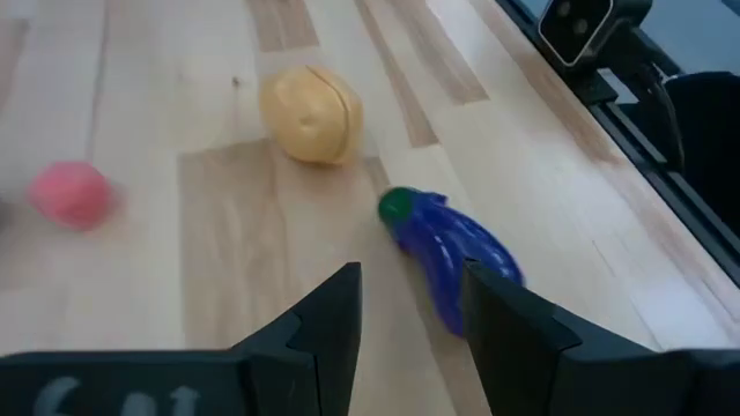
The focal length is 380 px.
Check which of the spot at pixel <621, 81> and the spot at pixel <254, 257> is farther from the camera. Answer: The spot at pixel <621, 81>.
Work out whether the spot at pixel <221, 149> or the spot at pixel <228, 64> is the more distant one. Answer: The spot at pixel <228, 64>.
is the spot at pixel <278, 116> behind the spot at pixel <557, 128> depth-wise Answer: No.
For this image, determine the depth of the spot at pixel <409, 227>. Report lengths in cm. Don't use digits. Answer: Fifteen centimetres.
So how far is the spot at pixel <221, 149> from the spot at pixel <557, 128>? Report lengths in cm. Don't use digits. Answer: Nineteen centimetres.
